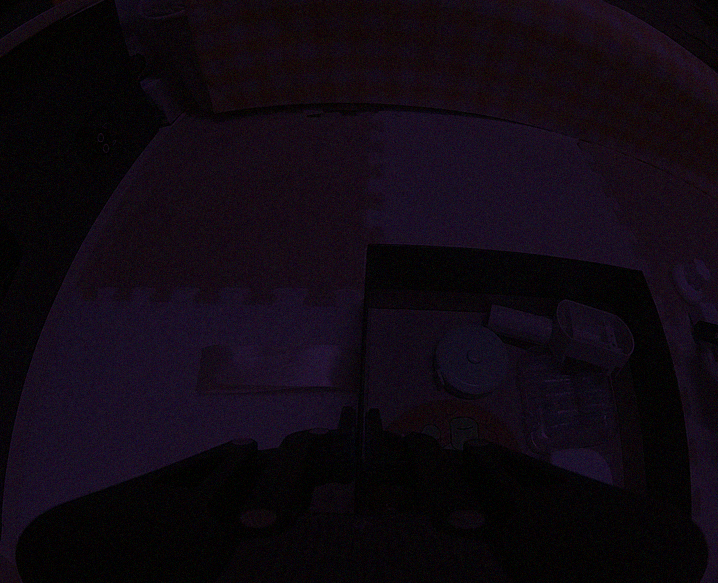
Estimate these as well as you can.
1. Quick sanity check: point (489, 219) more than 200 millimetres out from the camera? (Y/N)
Y
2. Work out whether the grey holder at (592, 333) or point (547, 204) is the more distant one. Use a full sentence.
Checking the grey holder at (592, 333) against point (547, 204), the farther from the camera turns out to be point (547, 204).
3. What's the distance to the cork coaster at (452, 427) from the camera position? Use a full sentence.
The picture puts the cork coaster at (452, 427) at a depth of 198 millimetres.
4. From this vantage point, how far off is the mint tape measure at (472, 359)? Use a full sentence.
The range from the camera to the mint tape measure at (472, 359) is 216 millimetres.
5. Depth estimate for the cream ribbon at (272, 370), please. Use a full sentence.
The cream ribbon at (272, 370) appears at a camera distance of 222 millimetres.
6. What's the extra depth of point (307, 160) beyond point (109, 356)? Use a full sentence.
Point (307, 160) is farther from the camera than point (109, 356) by 125 millimetres.
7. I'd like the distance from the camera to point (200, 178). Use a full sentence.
Along the camera's viewing axis, point (200, 178) is 356 millimetres out.
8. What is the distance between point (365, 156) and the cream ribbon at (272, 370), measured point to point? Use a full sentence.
Measured point to point, point (365, 156) and the cream ribbon at (272, 370) are 251 millimetres apart.
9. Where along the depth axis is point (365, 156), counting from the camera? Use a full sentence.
From where the picture was taken, point (365, 156) is about 363 millimetres away.
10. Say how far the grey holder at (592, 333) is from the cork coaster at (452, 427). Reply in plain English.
Straight-line distance, the grey holder at (592, 333) to the cork coaster at (452, 427): 128 millimetres.
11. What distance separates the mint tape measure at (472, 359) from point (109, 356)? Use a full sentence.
The segment joining the mint tape measure at (472, 359) and point (109, 356) has a length of 282 millimetres.
